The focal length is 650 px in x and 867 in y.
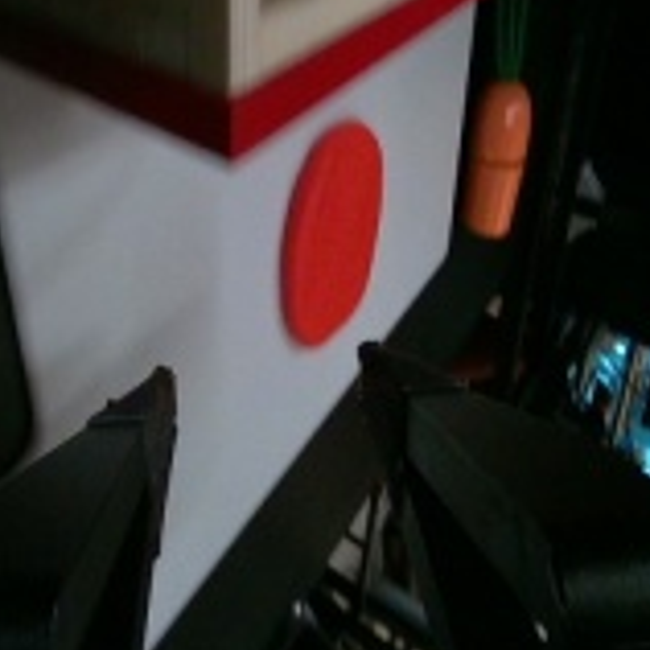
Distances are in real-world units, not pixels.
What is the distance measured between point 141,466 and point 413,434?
0.049 m

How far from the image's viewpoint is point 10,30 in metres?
0.082

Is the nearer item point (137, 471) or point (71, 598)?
point (71, 598)

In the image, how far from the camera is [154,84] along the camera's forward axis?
7.1 cm

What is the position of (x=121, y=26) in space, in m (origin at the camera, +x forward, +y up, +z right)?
(0.071, 0.026, -0.024)

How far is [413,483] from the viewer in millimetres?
127

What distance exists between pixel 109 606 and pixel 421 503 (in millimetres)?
59

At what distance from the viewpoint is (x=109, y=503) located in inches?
3.55

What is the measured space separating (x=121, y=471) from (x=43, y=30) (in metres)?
0.050

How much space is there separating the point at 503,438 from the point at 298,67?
0.053 m

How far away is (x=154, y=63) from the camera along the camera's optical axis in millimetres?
70

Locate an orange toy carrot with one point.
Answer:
[499, 154]

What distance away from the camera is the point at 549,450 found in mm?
96

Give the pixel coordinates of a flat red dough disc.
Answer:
[335, 220]

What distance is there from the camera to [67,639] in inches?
2.91

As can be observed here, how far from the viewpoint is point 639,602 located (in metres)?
0.077

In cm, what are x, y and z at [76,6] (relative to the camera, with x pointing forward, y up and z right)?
(7.4, 2.9, -3.0)
